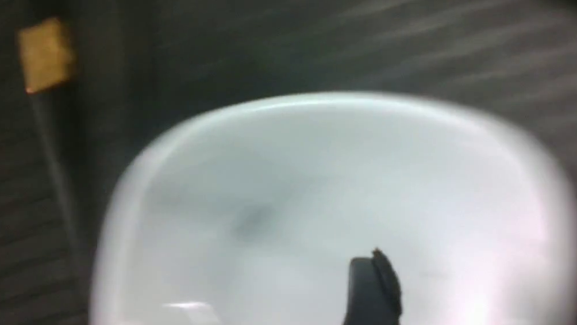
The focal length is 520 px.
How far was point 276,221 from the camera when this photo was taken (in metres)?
0.172

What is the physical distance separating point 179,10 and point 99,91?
38mm

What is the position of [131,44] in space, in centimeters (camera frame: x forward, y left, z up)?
(17.2, 5.1, 3.9)

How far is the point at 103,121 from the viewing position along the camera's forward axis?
0.580ft

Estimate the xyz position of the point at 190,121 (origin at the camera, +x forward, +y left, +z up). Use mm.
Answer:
(172, 32, 14)

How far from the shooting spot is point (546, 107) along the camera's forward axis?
0.517 ft

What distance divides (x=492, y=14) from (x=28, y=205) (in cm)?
16.5

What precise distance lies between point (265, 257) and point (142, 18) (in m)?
0.088

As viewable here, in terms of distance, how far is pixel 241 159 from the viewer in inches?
6.73

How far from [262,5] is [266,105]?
0.031m

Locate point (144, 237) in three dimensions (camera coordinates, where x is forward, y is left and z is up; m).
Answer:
(0.179, 0.049, -0.026)

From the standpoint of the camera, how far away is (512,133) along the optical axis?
16.0cm

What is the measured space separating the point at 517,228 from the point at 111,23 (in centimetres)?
14.5

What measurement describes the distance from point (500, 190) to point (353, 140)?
0.048m

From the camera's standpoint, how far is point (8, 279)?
7.43 inches

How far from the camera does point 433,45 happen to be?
159 millimetres

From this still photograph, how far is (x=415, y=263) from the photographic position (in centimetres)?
16.7

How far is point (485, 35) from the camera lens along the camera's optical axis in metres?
0.157
